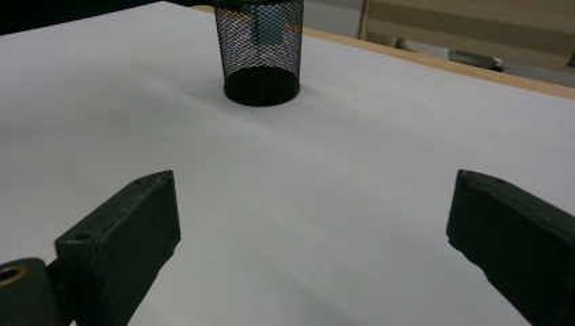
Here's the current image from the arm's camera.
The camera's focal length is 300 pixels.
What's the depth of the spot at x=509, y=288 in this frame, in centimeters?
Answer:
around 7.2 centimeters
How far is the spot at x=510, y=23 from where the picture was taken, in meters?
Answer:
around 1.103 meters
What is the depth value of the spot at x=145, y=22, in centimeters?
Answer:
around 50.5 centimeters
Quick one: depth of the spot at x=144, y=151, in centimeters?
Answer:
around 24.0 centimeters
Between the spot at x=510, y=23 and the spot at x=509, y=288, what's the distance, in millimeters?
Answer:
around 1410 millimeters
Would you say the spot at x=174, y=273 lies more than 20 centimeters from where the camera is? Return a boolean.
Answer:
false
